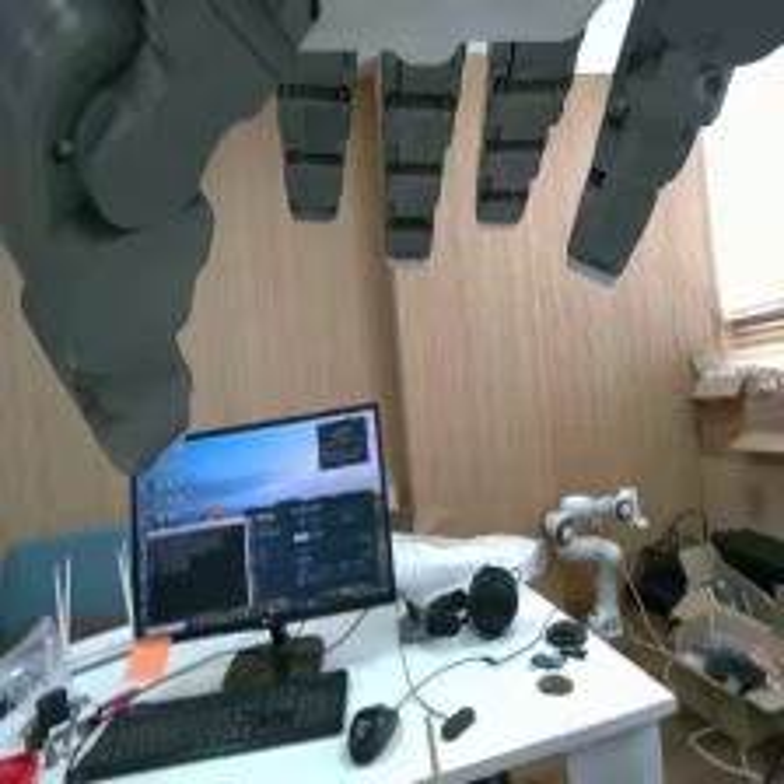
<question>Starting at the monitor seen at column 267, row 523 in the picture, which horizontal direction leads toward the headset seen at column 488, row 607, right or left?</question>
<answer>right</answer>
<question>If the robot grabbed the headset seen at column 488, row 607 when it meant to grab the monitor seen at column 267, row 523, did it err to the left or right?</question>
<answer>right</answer>
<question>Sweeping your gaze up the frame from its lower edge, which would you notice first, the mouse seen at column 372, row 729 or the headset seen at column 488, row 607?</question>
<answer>the mouse</answer>
